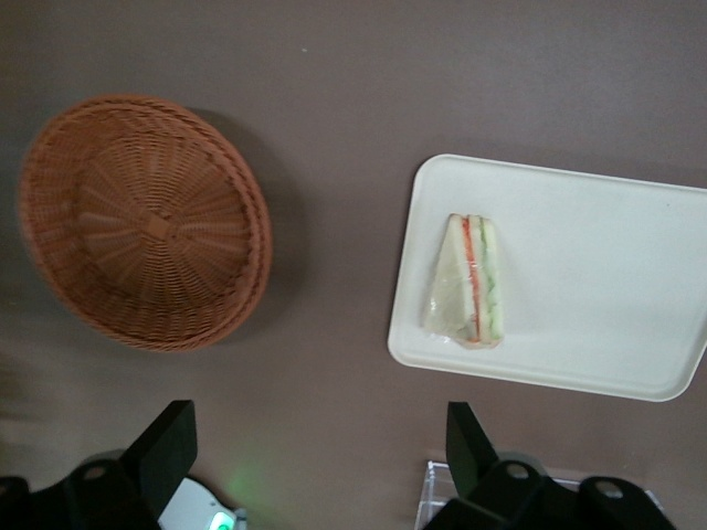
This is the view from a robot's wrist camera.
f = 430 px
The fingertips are 36.0 centimeters off the tabletop.
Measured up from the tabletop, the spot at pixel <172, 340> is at 5.4 centimeters.
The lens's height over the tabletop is 49.6 centimeters.
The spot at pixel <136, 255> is 1.5 centimeters above the tabletop.
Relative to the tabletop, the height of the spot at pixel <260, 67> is 0.0 centimeters.
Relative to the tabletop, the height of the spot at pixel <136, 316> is 3.0 centimeters.
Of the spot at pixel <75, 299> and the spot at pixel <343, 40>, the spot at pixel <343, 40> is lower.
